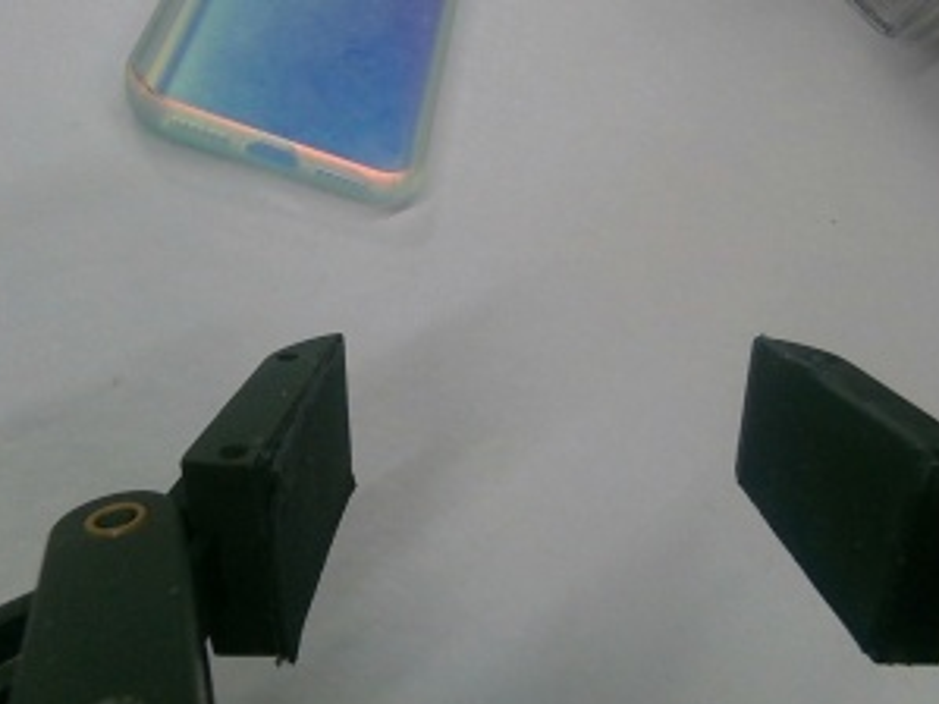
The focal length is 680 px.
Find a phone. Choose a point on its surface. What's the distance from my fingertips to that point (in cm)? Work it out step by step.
Where the fingertips would meet: pixel (538, 389), depth ≈ 11.2 cm
Phone: pixel (284, 86), depth ≈ 18.3 cm
Ahead = object depth - fingertip depth = 18.3 - 11.2 = 7.1 cm
Right of the fingertips ≈ -6.2 cm
Down from the fingertips ≈ -8.0 cm
Distance = sqrt(ahead^2 + right^2 + down^2) = sqrt(7.1^2 + (-6.2)^2 + (-8.0)^2) = 12.4 cm
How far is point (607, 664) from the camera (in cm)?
14.9
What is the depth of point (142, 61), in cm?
17.1
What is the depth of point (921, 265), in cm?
24.8
